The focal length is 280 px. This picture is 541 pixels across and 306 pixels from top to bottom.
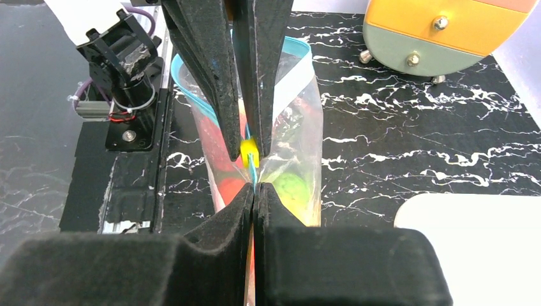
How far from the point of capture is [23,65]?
486mm

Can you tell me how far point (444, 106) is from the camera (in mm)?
537

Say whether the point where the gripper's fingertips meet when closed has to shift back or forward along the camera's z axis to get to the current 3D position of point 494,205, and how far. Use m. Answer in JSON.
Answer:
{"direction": "forward", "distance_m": 0.131}

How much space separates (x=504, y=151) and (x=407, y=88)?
8.10 inches

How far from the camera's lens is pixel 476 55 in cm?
47.1

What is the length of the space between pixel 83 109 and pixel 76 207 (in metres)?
0.170

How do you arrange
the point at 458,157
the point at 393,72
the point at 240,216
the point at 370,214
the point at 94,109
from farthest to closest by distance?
1. the point at 393,72
2. the point at 458,157
3. the point at 94,109
4. the point at 370,214
5. the point at 240,216

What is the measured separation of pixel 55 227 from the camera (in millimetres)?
361

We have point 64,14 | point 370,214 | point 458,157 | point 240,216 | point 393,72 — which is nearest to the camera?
point 240,216

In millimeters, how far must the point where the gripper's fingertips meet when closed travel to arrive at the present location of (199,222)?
263

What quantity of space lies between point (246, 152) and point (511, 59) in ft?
2.485

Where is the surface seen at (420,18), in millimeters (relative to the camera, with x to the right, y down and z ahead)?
(241, -222, 441)

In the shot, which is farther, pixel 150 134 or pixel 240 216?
pixel 150 134

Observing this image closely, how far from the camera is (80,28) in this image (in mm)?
322

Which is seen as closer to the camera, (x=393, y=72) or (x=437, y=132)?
(x=437, y=132)

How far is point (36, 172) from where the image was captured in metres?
0.395

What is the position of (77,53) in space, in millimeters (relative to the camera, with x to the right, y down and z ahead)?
(-360, -191, 510)

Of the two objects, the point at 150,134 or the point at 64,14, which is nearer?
the point at 64,14

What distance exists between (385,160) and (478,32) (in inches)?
9.81

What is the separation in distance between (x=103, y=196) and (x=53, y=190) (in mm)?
70

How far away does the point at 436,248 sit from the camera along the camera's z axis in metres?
0.034

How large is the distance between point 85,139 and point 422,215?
1.541ft

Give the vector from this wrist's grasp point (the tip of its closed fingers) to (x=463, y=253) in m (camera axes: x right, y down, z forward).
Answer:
(0.186, 0.073, 0.102)

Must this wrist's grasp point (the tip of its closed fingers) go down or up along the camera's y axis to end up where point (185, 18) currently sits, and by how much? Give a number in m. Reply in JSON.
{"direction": "up", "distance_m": 0.066}

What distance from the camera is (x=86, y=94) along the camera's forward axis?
0.462 meters

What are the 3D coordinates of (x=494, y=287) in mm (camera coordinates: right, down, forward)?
(197, 115, 240)

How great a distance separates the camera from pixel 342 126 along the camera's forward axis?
48.8 cm
